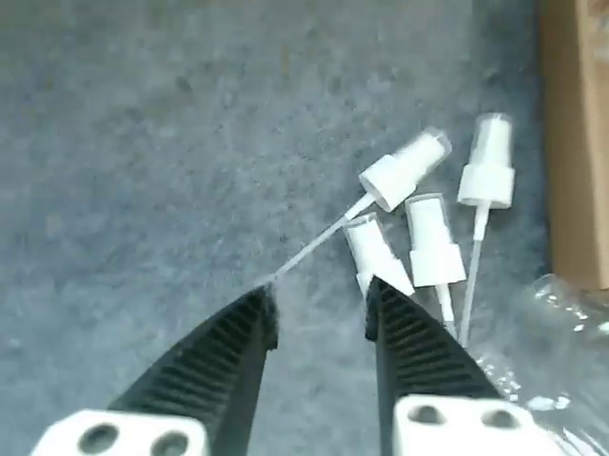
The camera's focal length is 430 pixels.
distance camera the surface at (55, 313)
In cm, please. 22.7 cm
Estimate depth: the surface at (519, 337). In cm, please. 19.8 cm
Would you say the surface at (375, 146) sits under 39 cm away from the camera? yep
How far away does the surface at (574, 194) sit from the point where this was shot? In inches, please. 7.0 in
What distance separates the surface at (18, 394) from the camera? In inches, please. 8.9 in
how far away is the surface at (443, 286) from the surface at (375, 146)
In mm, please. 74 mm
